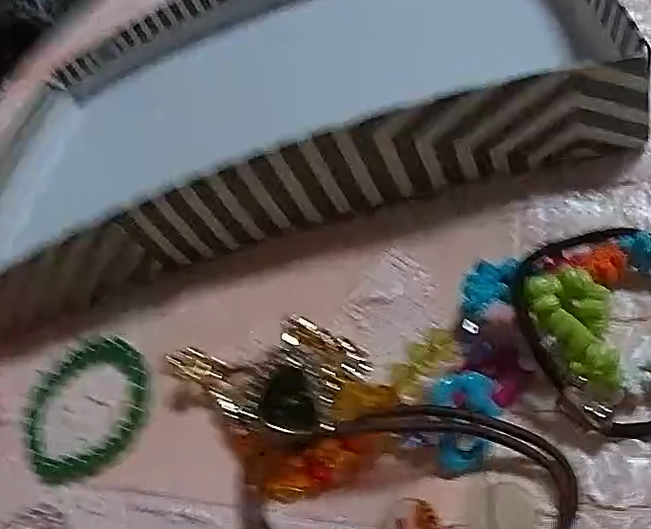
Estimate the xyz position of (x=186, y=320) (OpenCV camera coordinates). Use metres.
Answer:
(-0.050, 0.019, 0.213)

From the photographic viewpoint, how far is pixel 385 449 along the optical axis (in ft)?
0.48

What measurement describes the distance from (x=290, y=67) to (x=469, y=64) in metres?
0.10

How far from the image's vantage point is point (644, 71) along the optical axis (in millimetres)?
157

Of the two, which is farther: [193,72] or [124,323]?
[193,72]

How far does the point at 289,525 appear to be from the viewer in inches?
5.74

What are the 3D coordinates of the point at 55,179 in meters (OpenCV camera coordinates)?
(-0.167, -0.059, 0.351)

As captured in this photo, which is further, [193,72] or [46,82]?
[46,82]

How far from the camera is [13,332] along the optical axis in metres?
0.26

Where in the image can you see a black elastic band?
(640, 328)

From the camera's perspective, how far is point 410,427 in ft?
0.46

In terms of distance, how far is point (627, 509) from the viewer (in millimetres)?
113

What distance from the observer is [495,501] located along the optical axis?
128mm

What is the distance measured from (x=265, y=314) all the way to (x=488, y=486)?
3.72 inches

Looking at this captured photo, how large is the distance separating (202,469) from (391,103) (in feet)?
0.52

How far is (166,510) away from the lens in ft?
0.54

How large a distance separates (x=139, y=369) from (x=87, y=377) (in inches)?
1.10

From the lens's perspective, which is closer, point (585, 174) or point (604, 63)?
point (604, 63)
